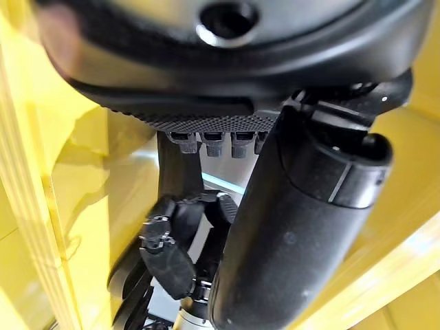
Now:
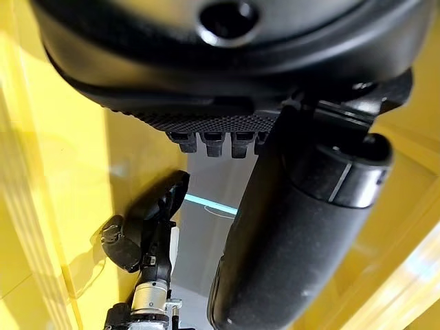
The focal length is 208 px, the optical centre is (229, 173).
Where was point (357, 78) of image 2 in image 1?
on the gripper
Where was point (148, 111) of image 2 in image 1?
on the gripper
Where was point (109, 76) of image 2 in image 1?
on the gripper
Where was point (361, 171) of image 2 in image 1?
on the gripper
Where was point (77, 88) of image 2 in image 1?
on the gripper
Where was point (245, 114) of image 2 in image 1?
on the gripper
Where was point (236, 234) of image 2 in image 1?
on the gripper
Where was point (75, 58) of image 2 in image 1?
on the gripper
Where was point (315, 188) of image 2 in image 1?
on the gripper
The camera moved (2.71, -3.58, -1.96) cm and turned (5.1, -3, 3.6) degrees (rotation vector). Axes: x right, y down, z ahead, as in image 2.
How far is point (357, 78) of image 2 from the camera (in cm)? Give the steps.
Match in image 1: it moves with the camera, so can't triangulate
Depth by eye ~ 5.3 cm
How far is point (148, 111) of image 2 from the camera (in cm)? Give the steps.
Match in image 1: it moves with the camera, so can't triangulate
Depth by eye ~ 7.8 cm
